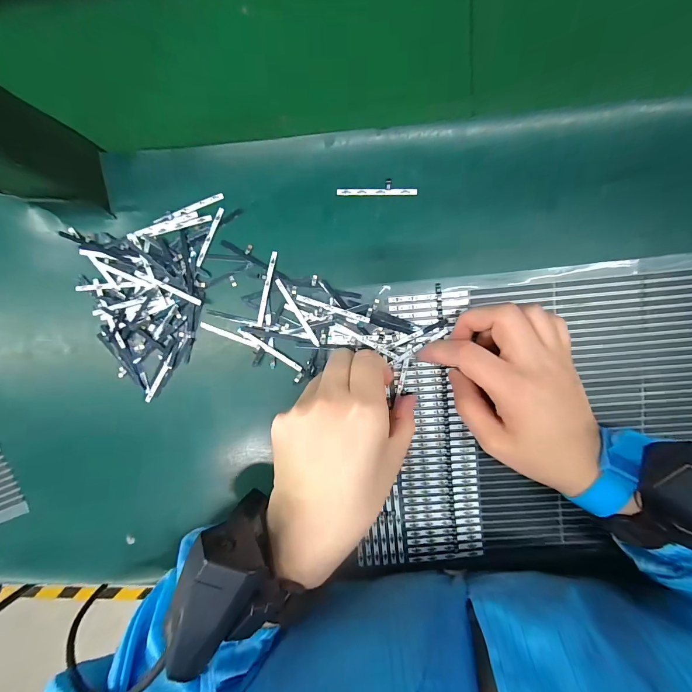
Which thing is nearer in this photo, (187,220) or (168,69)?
(187,220)

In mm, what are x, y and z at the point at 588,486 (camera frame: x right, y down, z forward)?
(152, 88, 203)

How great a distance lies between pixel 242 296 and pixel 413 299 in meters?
0.14

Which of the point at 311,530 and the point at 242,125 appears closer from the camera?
the point at 311,530

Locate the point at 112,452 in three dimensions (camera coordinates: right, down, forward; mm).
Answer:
(-208, 95, 290)

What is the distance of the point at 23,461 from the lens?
292mm

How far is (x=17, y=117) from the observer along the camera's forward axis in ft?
0.65

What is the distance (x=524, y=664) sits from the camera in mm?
153

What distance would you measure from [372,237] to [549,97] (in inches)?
22.16

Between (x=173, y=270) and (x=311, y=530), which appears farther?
(x=173, y=270)

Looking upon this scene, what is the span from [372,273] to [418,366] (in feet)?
0.27

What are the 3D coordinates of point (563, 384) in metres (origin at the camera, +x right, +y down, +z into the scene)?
(0.135, 0.024, 0.201)

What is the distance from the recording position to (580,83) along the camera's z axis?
0.52 metres

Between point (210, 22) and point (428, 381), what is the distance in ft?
1.43

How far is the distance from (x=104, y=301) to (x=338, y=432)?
0.23 meters

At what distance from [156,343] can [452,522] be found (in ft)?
0.93

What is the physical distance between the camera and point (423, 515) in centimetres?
26.3

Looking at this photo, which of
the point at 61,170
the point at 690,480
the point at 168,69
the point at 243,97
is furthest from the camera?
the point at 243,97

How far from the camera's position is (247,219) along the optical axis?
25.4 cm

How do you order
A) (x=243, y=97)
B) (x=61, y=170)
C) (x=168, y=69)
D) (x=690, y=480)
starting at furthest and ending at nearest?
1. (x=243, y=97)
2. (x=168, y=69)
3. (x=61, y=170)
4. (x=690, y=480)

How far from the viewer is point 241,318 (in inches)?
10.34

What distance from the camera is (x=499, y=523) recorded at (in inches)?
10.43

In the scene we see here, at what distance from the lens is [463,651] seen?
168mm
